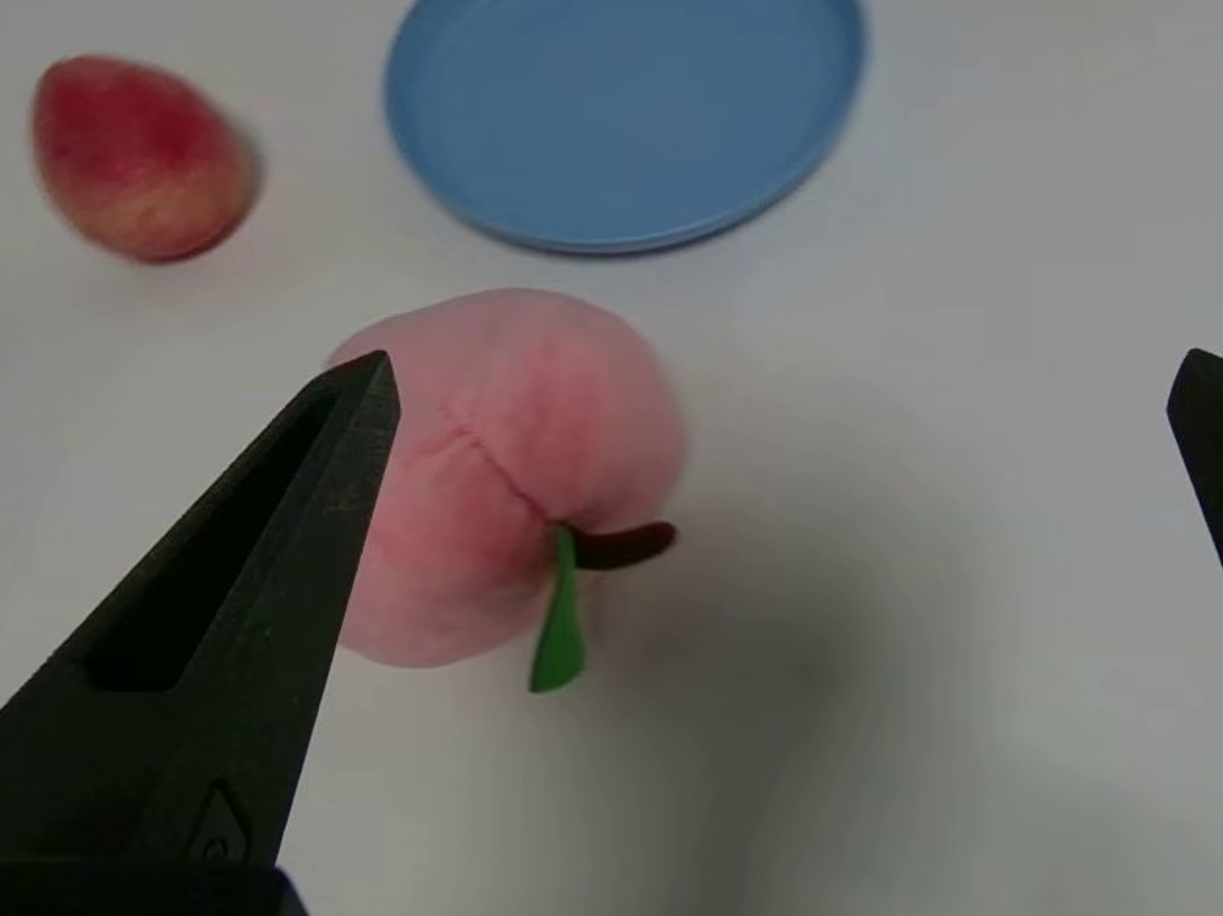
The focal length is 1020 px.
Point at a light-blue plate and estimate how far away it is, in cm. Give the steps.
Position in the image: (626, 58)
Endpoints: (387, 71), (859, 71)
Apparent size = 859 - 387 = 472 px
Actual size ≈ 19.6 cm
Distance = focal length * actual size / apparent size = 1020 * 19.6 / 472 = 42.4 cm
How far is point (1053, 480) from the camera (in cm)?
33.1
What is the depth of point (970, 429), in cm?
34.2
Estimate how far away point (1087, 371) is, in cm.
34.7
